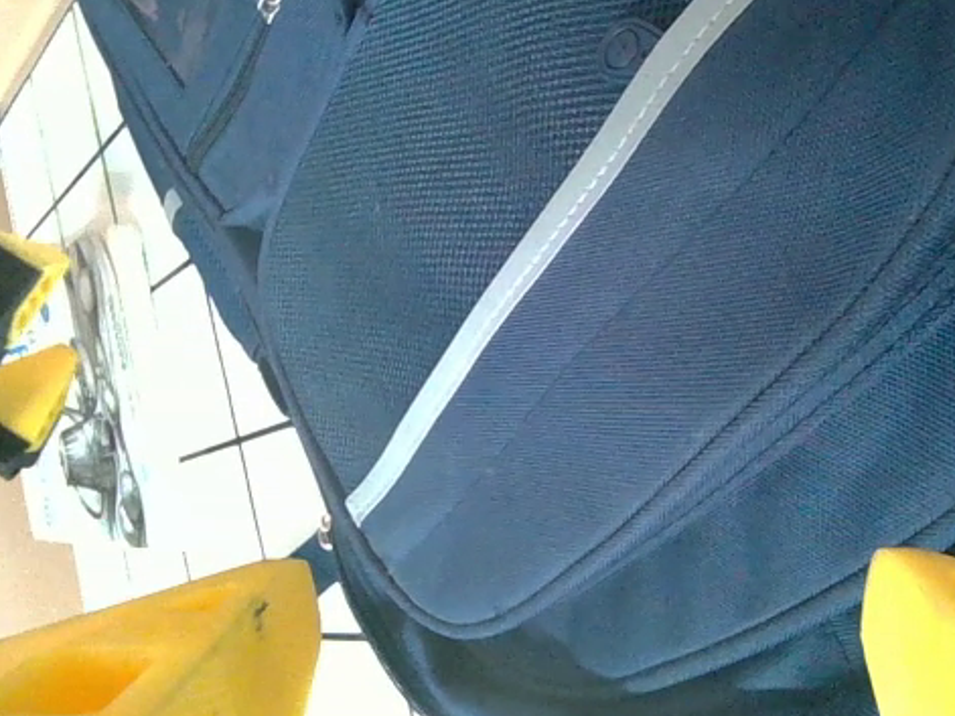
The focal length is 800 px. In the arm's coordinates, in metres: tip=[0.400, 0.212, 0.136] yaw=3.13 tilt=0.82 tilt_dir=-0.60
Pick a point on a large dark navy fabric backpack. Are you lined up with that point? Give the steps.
Large dark navy fabric backpack: at (704, 222)
Where the gripper would land if lowered vertically: (844, 472)
Gap right in the picture ≈ -0.021 m
Gap up in the picture ≈ 0.047 m
Picture right, in the arm's axes = (cos(yaw), sin(yaw)) = (cos(3.13), sin(3.13)) = (-1.000, 0.012)
Picture up, in the arm's axes = (-sin(yaw), cos(yaw)) = (-0.012, -1.000)
Move = gap right × picture right + gap up × picture up = -0.021 × (-1.000, 0.012) + 0.047 × (-0.012, -1.000) = (0.020, -0.047) m
Target = tip + move = (0.400, 0.212) + (0.020, -0.047) = (0.420, 0.165) m
Distance to move = √(0.020² + (-0.047)²) = 0.051 m
Lined up (within 0.02 m)? 0.051 ≥ 0.02, so no
